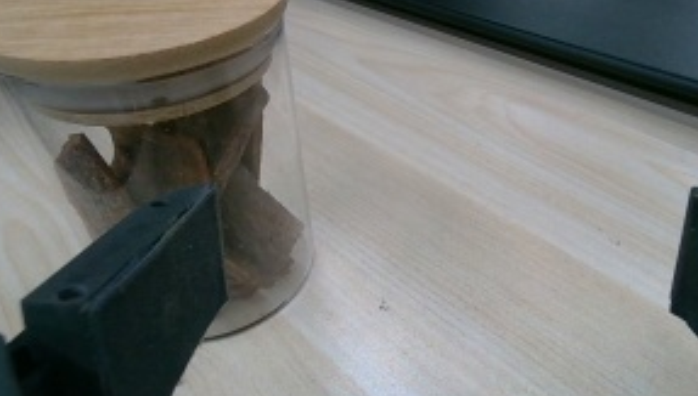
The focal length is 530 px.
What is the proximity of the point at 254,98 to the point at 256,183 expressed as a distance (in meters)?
0.023

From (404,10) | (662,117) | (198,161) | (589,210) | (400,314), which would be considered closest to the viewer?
(198,161)

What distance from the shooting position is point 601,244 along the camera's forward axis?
0.173 m

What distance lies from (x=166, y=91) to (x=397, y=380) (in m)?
0.092

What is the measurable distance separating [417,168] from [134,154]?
0.122 meters

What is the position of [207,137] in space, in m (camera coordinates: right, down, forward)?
(-0.030, -0.013, 0.117)

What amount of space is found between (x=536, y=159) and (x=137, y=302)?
0.179 metres

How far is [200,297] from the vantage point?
8.6 cm

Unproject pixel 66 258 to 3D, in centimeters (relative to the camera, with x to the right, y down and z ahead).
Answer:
(-9.3, 2.0, 18.6)

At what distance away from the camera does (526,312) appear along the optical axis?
0.155 meters

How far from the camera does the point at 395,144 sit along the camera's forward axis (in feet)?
0.740

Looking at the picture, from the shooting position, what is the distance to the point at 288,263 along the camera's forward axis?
158 mm

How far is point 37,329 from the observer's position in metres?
0.061

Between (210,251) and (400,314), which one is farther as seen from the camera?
(400,314)

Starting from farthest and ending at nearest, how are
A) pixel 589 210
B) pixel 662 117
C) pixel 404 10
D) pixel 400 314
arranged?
pixel 404 10, pixel 662 117, pixel 589 210, pixel 400 314

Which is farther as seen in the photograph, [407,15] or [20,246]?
[407,15]

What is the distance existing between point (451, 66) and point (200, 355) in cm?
19.5

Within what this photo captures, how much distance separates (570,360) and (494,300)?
28 mm

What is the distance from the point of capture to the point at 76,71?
98 mm

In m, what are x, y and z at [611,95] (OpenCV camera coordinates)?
(0.129, -0.050, 0.247)

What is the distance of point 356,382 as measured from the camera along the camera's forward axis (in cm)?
14.3

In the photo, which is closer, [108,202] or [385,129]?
[108,202]

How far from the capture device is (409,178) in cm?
20.7
